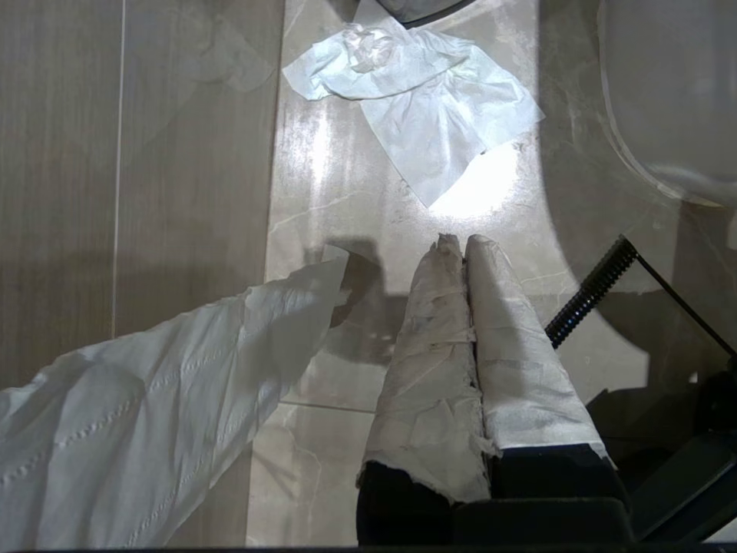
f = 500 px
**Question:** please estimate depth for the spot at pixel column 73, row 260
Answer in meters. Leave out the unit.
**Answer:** 0.264

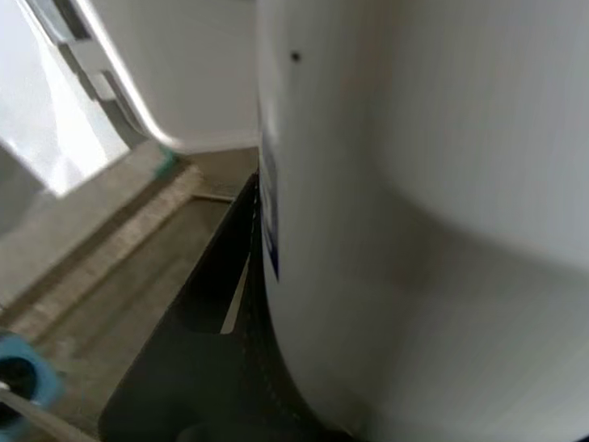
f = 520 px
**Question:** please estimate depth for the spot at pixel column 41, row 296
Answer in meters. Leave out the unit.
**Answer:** 0.765

